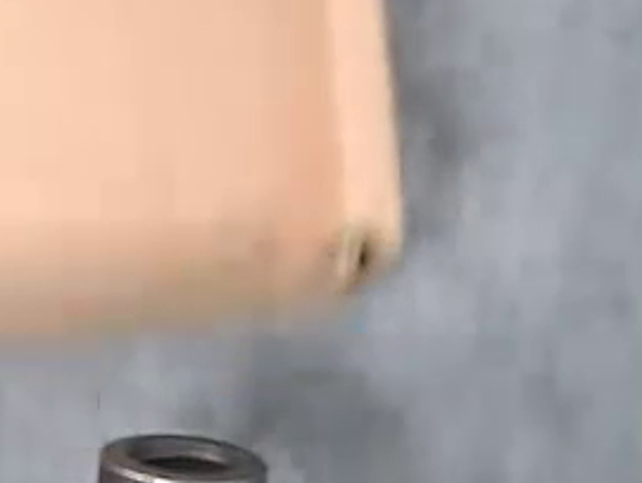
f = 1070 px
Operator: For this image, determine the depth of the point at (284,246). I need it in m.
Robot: About 0.161 metres
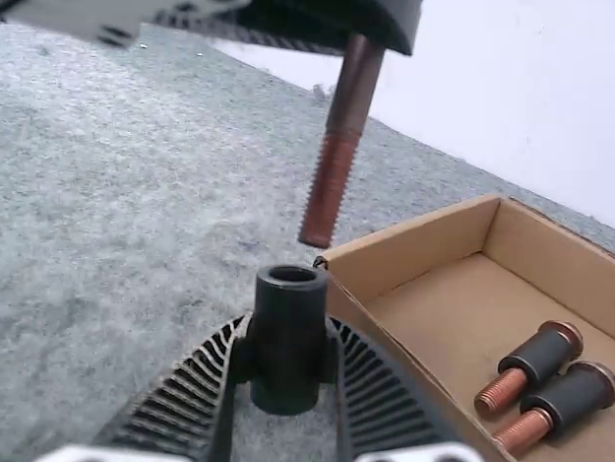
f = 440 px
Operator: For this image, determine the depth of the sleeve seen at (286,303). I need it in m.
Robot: About 0.108 metres
